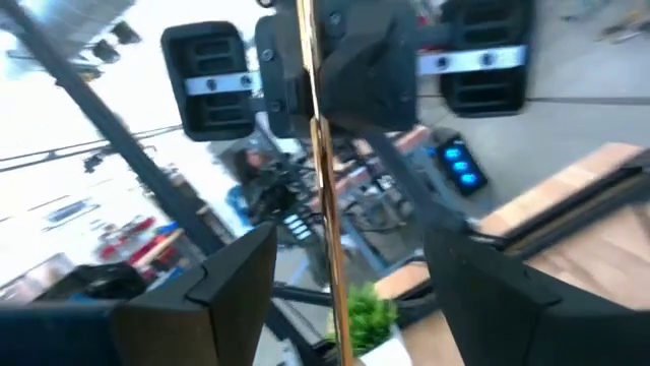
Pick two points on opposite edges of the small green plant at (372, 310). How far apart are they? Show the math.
Real size: about 9.7 cm
Edge pixels: (370, 284), (375, 346)
Size in pixels = sqrt((375 - 370)^2 + (346 - 284)^2) = 62 px
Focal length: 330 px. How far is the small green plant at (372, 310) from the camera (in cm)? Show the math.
Distance = focal length * real size / size in pixels = 330 * 9.7 / 62 = 51.6 cm
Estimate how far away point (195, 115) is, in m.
0.186
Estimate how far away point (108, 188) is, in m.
3.943
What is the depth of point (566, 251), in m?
0.538
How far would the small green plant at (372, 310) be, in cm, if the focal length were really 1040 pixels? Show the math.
Distance = focal length * real size / size in pixels = 1040 * 9.7 / 62 = 162.7 cm
